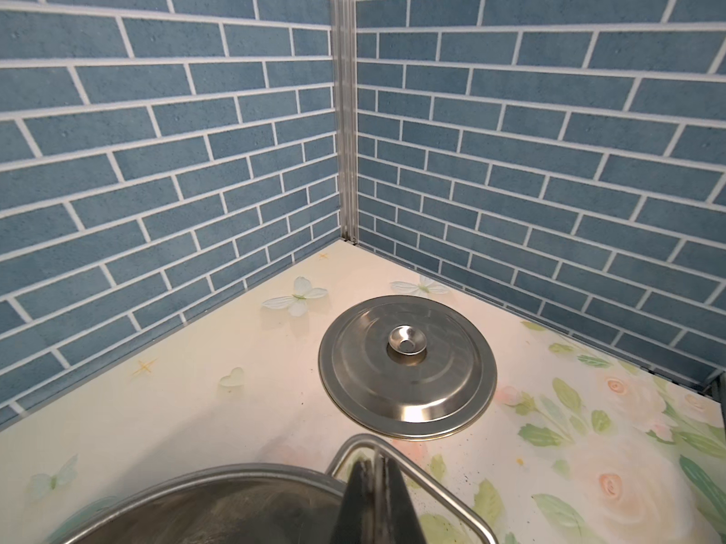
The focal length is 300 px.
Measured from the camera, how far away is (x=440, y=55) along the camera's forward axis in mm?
493

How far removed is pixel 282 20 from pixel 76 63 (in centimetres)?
27.7

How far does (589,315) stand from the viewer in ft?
1.669

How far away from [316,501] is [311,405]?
236 mm

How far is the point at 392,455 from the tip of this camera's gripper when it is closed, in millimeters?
209

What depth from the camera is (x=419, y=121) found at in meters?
0.557

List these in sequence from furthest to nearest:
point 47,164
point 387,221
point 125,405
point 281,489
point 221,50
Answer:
point 387,221, point 221,50, point 125,405, point 47,164, point 281,489

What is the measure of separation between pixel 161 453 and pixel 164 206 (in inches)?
12.00

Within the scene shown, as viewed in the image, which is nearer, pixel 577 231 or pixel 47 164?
pixel 47 164

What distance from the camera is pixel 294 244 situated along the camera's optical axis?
26.09 inches

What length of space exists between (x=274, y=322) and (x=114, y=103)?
327 millimetres

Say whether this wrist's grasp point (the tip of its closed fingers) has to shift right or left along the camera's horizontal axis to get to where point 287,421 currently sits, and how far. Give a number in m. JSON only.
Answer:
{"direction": "left", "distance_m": 0.098}

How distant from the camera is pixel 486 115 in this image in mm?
487

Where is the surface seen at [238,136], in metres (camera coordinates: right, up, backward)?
(-0.194, 0.197, -0.501)

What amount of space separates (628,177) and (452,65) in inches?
11.65

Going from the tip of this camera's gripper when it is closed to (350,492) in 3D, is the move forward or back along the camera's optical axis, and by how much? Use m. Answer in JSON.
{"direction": "back", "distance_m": 0.018}

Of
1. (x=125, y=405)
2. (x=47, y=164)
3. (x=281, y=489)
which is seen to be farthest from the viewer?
(x=125, y=405)

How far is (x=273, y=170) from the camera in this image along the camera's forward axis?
1.859 feet

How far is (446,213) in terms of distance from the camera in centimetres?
59.8

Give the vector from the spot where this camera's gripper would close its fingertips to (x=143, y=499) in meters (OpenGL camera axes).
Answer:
(-0.121, -0.057, -0.068)

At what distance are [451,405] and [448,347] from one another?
0.289 feet

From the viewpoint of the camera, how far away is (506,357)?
45.1 cm

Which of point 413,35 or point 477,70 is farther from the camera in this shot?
point 413,35

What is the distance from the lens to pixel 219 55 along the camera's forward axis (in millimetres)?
446

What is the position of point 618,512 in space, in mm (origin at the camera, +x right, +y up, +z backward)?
(266, -234, -291)

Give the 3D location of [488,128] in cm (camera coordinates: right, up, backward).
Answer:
(20.1, 21.3, -49.1)
